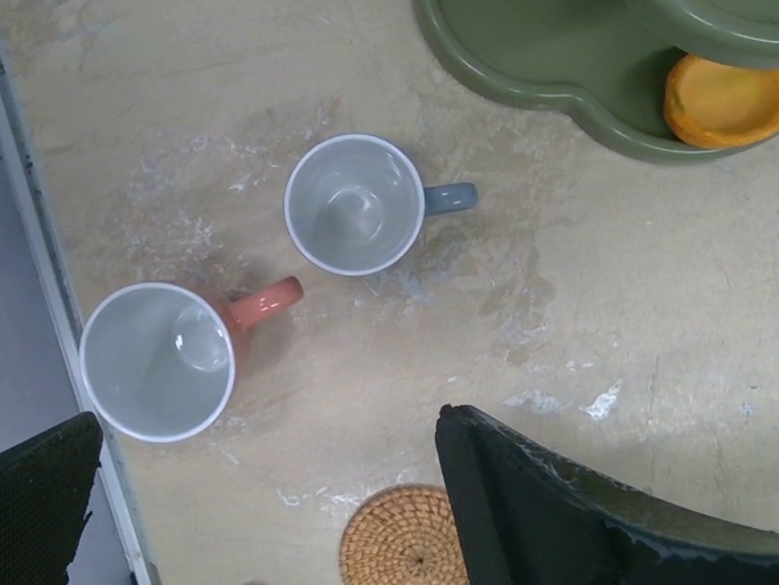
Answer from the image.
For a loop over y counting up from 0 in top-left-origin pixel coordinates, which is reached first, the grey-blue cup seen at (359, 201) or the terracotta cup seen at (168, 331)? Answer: the grey-blue cup
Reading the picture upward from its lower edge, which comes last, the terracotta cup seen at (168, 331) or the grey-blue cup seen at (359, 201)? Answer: the grey-blue cup
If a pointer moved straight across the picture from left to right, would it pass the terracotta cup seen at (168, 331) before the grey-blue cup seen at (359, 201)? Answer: yes
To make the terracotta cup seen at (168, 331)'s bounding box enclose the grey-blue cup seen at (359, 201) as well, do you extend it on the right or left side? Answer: right
